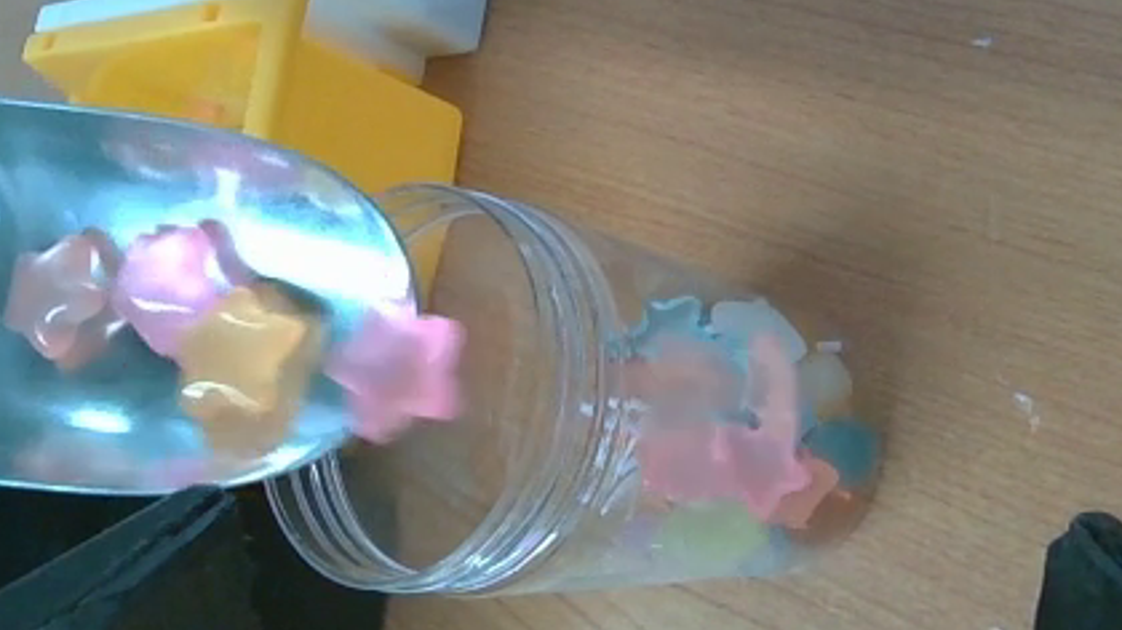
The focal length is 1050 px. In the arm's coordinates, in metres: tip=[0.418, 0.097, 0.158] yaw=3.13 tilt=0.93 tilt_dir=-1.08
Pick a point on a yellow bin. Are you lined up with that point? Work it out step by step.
Yellow bin: at (228, 60)
Spot straight below the gripper: (1048, 558)
Error right in the picture ≈ -0.193 m
Error up in the picture ≈ 0.131 m
Picture right, in the arm's axes = (cos(yaw), sin(yaw)) = (cos(3.13), sin(3.13)) = (-1.000, 0.012)
Picture up, in the arm's axes = (-sin(yaw), cos(yaw)) = (-0.012, -1.000)
Move = error right × picture right + error up × picture up = -0.193 × (-1.000, 0.012) + 0.131 × (-0.012, -1.000) = (0.191, -0.133) m
Goal = tip + move = (0.418, 0.097) + (0.191, -0.133) = (0.609, -0.036) m
Length of the move = √(0.191² + (-0.133)²) = 0.233 m
Lined up (within 0.02 m)? 0.233 ≥ 0.02, so no
